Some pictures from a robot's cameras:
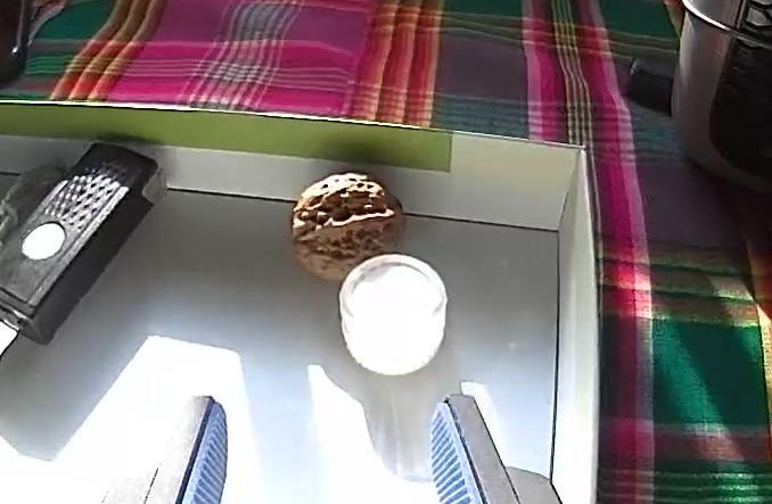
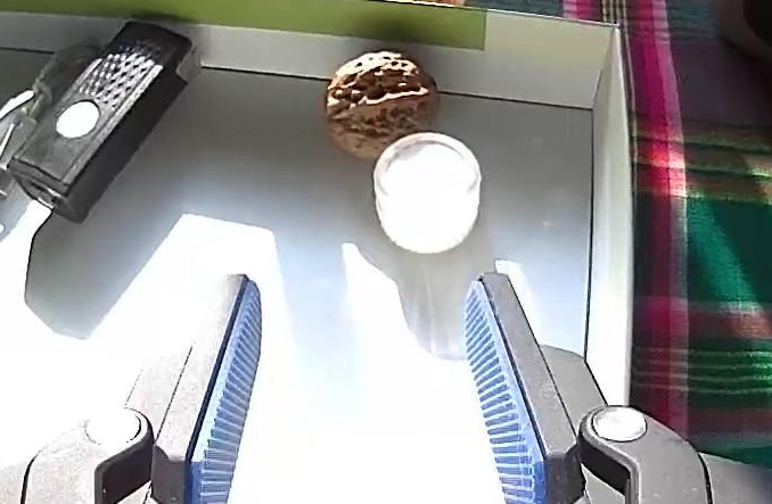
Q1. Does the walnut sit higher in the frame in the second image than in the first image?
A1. Yes.

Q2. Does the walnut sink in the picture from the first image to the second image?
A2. No.

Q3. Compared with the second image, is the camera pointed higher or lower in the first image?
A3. Higher.

